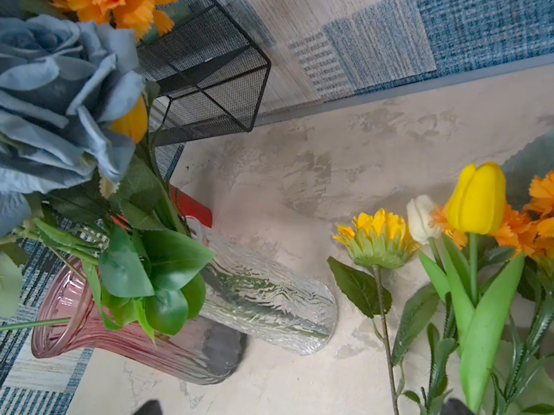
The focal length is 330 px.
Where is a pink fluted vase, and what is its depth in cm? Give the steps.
Position in the image: (201, 356)
Opposite edges: (40, 309), (228, 375)
Apparent span = √((228 - 40)² + (375 - 309)²) = 199 px
Actual span ≈ 22.1 cm
Depth = focal length × actual span / apparent span = 330 × 22.1 / 199 = 36.6 cm
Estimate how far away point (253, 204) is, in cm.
56.3
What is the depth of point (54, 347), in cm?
29.2
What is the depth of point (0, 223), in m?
0.15
